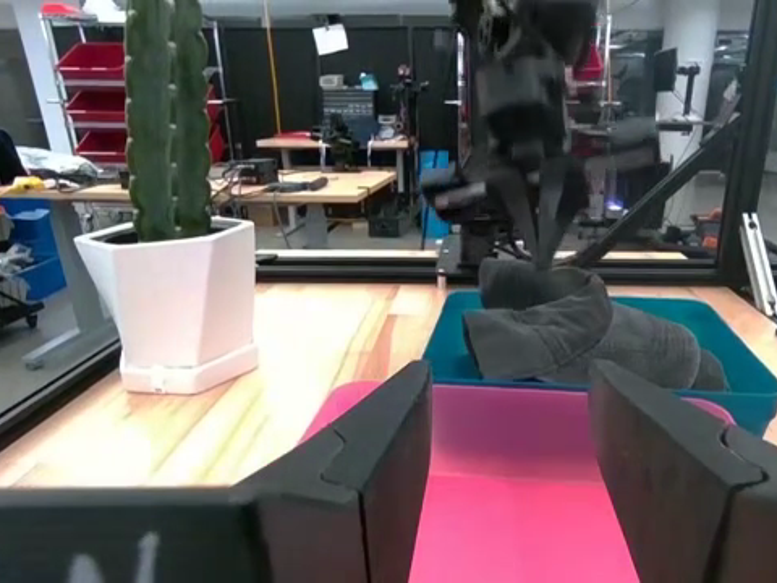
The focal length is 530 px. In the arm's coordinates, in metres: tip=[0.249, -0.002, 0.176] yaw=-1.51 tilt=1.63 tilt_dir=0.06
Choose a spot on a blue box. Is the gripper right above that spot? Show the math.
Blue box: at (581, 339)
Where the gripper would land: below the image
Error right in the image ~ 0.076 m
Error up in the image ~ 0.254 m
Image right, in the arm's axes = (cos(yaw), sin(yaw)) = (cos(-1.51), sin(-1.51)) = (0.061, -0.998)
Image up, in the arm's axes = (-sin(yaw), cos(yaw)) = (0.998, 0.061)
Move = error right * image right + error up * image up = 0.076 * (0.061, -0.998) + 0.254 * (0.998, 0.061) = (0.258, -0.060) m
New position = tip + move = (0.249, -0.002) + (0.258, -0.060) = (0.507, -0.062) m
Distance to move = sqrt(0.258**2 + (-0.060)**2) = 0.265 m
Lined up (within 0.02 m)? 0.265 >= 0.02, so no
